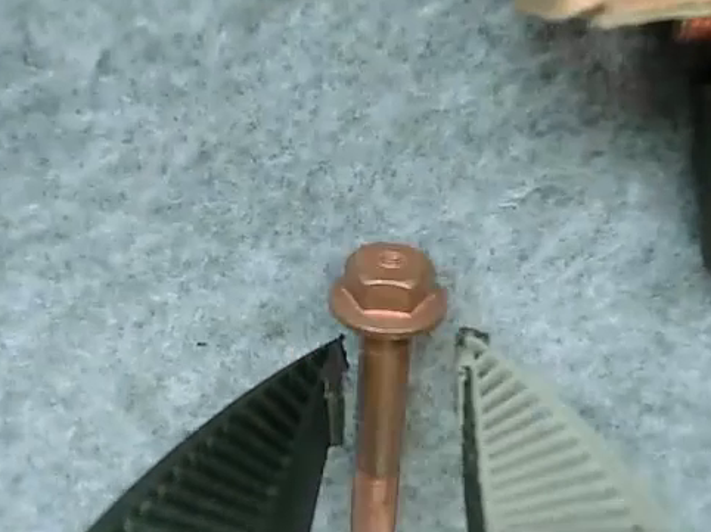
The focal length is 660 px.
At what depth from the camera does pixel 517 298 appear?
0.425 ft

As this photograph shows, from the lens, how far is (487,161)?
120 millimetres

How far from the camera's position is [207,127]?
0.122 metres

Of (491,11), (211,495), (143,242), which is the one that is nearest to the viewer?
(211,495)

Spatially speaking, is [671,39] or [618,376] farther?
[618,376]

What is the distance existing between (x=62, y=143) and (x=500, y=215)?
0.271ft

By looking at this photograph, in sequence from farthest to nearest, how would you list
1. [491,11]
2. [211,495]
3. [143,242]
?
[143,242] > [491,11] > [211,495]

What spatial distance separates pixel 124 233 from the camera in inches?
5.15

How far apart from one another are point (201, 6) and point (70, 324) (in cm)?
7.0

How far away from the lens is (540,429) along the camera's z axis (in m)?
0.099

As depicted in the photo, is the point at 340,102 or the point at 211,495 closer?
the point at 211,495

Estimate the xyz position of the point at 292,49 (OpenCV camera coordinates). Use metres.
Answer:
(-0.011, -0.038, 0.116)

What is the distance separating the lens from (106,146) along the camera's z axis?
12.5 cm

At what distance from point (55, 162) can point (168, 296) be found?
33mm

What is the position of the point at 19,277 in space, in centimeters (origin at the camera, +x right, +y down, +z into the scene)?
(-6.8, 0.2, 13.6)

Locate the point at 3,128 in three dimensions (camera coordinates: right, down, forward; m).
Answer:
(-0.065, -0.025, 0.125)

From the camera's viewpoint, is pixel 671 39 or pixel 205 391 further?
pixel 205 391

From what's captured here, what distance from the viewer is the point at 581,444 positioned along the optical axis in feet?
0.312

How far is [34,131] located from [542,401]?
102mm

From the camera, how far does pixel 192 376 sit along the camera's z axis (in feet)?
0.467

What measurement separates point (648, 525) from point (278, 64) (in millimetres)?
91

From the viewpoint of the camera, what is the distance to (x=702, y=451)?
139 millimetres
